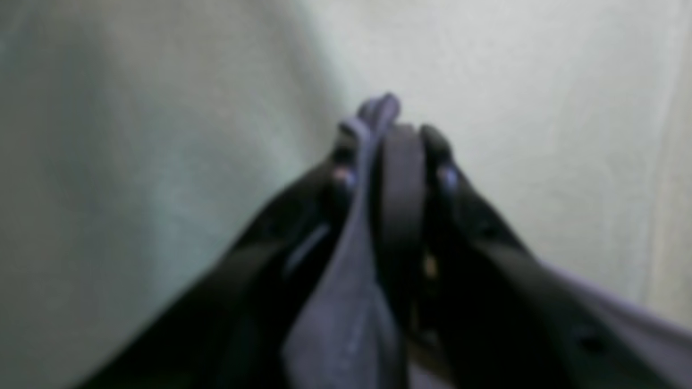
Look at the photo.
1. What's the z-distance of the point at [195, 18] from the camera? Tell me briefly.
Around 18.7 centimeters.
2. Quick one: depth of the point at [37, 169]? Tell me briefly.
Looks like 16.6 centimeters.
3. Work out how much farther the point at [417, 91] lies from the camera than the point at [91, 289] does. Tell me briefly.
by 3.0 centimeters
